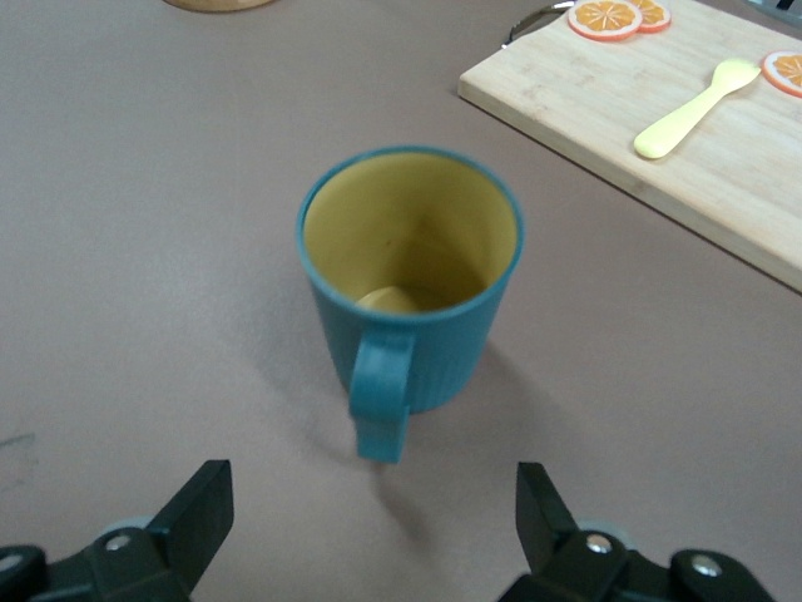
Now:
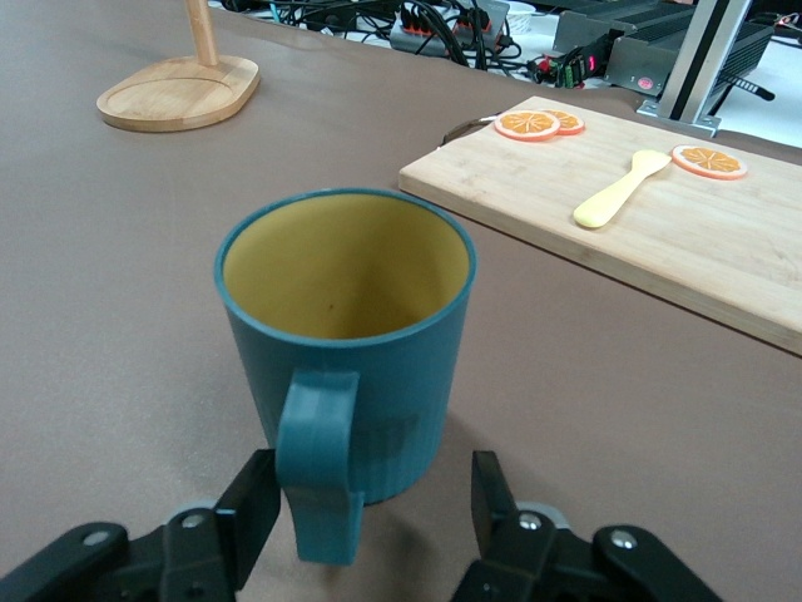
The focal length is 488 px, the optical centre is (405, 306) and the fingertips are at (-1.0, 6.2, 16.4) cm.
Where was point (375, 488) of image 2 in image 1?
[419, 405]
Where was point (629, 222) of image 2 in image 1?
[692, 152]
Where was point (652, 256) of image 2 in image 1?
[706, 195]
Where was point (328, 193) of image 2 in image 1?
[393, 151]
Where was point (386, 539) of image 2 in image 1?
[426, 445]
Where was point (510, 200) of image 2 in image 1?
[571, 119]
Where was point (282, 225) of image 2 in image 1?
[351, 182]
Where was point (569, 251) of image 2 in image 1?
[623, 181]
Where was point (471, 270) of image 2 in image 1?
[518, 246]
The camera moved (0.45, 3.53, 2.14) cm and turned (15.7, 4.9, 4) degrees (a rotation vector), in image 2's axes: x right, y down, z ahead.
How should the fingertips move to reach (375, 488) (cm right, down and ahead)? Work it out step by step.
In image 1: (419, 405)
Lens distortion: small
Corrected for the turn = (419, 405) rotated by (-15.7, -4.9, -4) degrees = (389, 557)
Disparity in y = 557 − 488 = 69 px
Pixels from centre = 557 − 306 = 251 px
Depth = (focal length × move down − pixels from centre × move ahead) / disparity = (488 × 3.53 − 251 × 2.14) / 69 = (1722.64 − 537.14) / 69 = 1185.5 / 69 = 17.2 cm
Right of the camera = (x − centre x) × depth / focal length = (375 − 405) × 17.2 / 488 = -1.1 cm
Down from the camera = (y − centre y) × depth / focal length = (488 − 306) × 17.2 / 488 = 6.4 cm
Offset = (right, down, depth) − fingertips = (-1.1, 6.4, 17.2) − (-1.0, 6.2, 16.4) = (-0.1, 0.2, 0.8) cm
If I closed now, would that point be between the fingertips? maybe
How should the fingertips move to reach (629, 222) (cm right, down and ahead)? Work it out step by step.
In image 1: (692, 152)
Lens distortion: small
Corrected for the turn = (692, 152) rotated by (-15.7, -4.9, -4) degrees = (620, 278)
Disparity in y = 278 − 222 = 56 px
Pixels from centre = 278 − 306 = -28 px
Depth = (focal length × move down − pixels from centre × move ahead) / disparity = (488 × 3.53 − (-28) × 2.14) / 56 = (1722.64 − (-59.92)) / 56 = 1782.56 / 56 = 31.8 cm
Right of the camera ≈ 14.8 cm
Down from the camera ≈ -5.5 cm
Offset = (right, down, depth) − fingertips = (14.8, -5.5, 31.8) − (-1.0, 6.2, 16.4) = (15.8, -11.7, 15.4) cm
If I closed now, would that point be between the fingertips? no
